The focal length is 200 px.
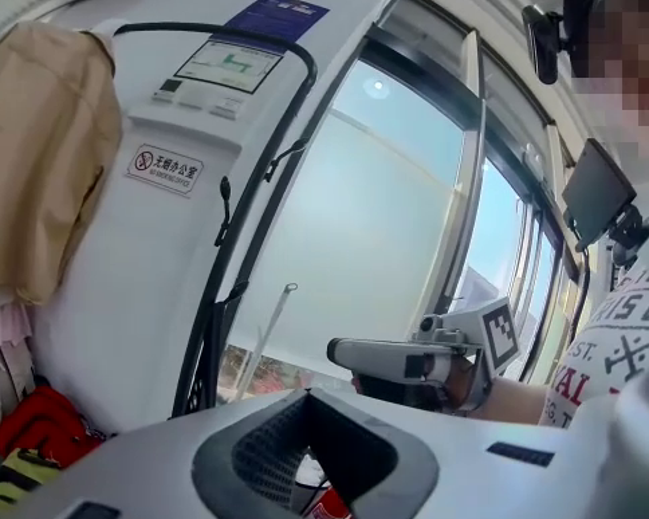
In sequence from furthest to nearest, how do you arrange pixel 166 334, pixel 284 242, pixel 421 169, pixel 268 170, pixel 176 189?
1. pixel 421 169
2. pixel 284 242
3. pixel 176 189
4. pixel 166 334
5. pixel 268 170

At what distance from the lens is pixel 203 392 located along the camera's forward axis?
24.4 cm

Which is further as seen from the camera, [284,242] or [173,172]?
[284,242]

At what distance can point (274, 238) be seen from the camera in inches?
34.39

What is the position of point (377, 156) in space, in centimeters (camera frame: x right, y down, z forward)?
(28.5, -55.6, 104.5)

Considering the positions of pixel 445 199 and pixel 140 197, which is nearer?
pixel 140 197

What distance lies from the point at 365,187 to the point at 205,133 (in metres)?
0.74

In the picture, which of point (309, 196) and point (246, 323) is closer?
point (246, 323)

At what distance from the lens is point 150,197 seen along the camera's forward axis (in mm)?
479

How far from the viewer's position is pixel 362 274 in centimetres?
98.0

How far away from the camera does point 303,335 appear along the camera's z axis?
0.89 metres

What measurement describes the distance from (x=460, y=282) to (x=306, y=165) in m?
1.08

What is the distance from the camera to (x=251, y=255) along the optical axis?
76.5 cm

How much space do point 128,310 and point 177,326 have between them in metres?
0.18

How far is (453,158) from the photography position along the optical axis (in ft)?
3.99

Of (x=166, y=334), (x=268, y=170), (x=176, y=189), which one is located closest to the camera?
(x=268, y=170)

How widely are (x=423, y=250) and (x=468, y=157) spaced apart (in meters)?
0.75

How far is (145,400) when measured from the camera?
0.41m

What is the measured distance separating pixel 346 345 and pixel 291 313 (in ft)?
2.50

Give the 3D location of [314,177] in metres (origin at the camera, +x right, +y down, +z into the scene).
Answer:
(-0.043, -0.388, 0.942)

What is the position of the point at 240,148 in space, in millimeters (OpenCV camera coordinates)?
(-228, -321, 520)

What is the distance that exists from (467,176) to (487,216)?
0.32m

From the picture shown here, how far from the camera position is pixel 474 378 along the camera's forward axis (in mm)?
137
